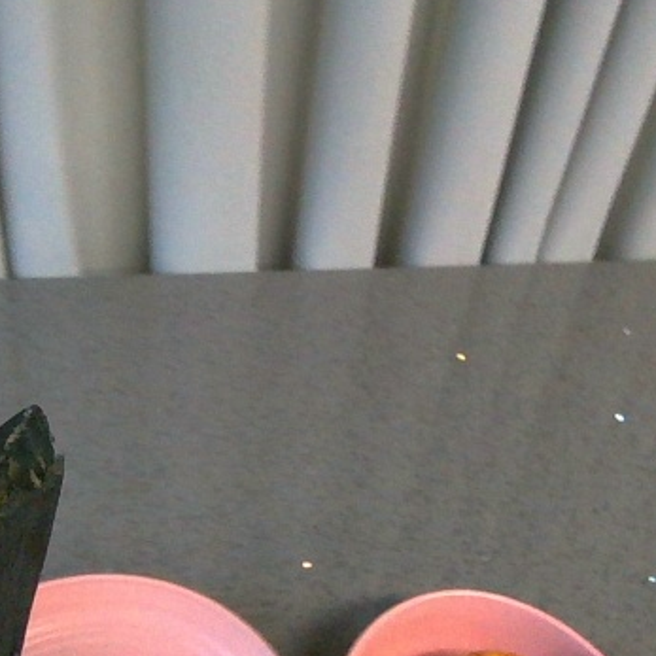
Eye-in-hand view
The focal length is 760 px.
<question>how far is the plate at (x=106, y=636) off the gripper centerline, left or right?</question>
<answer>9.5 centimeters left.</answer>
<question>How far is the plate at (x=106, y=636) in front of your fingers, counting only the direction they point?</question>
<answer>14.1 centimeters.</answer>
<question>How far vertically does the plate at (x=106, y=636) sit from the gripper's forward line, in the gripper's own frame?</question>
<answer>26.3 centimeters down.</answer>
